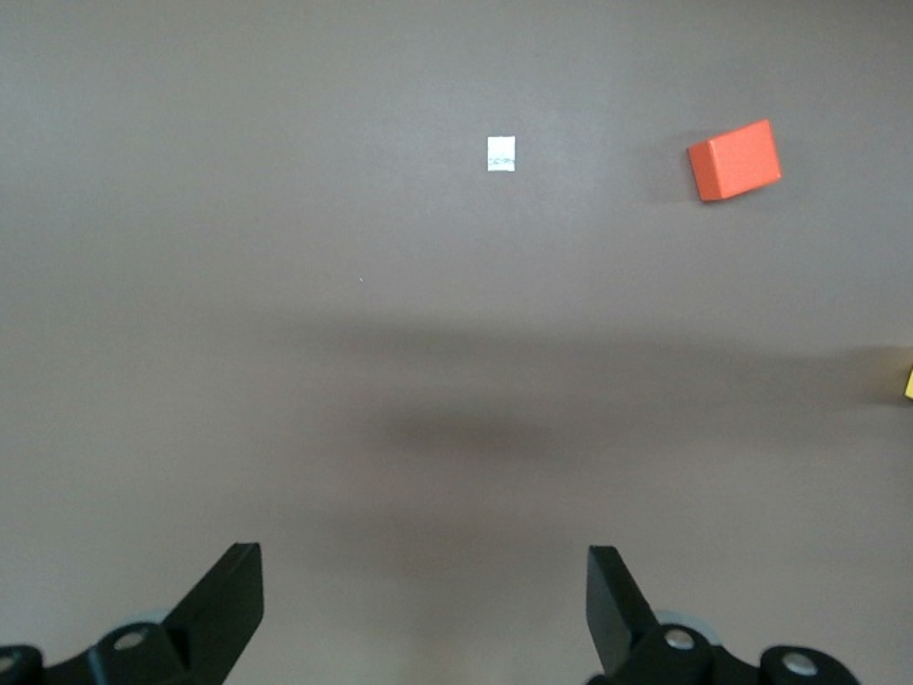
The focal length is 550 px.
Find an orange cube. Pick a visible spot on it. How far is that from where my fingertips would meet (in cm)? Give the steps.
Where the fingertips would meet: pixel (426, 557), depth: about 16.4 cm
Orange cube: pixel (733, 163), depth: about 44.2 cm
Ahead = object depth - fingertip depth = 44.2 - 16.4 = 27.8 cm
Right of the fingertips: about 23.0 cm
Down from the fingertips: about -21.1 cm
Distance = sqrt(ahead^2 + right^2 + down^2) = sqrt(27.8^2 + 23.0^2 + (-21.1)^2) = 41.8 cm
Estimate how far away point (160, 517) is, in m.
0.59
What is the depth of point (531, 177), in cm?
49.3
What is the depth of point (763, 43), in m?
0.46
